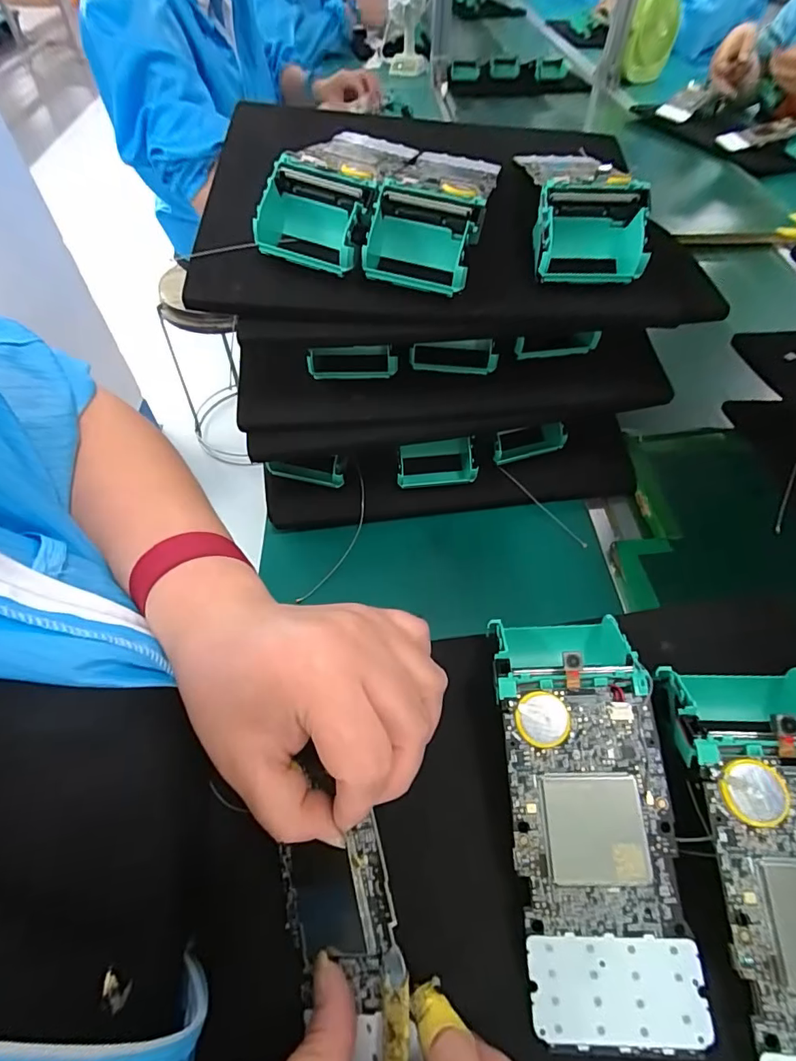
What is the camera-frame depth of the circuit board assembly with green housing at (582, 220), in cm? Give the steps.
Edge pixels: (514, 158), (641, 275)
Real size across the view: about 11.5 cm
Apparent size = sqrt((641 - 514)^2 + (275 - 158)^2) = 173 px
Focal length: about 480 px
Depth = focal length * real size / apparent size = 480 * 11.5 / 173 = 31.9 cm
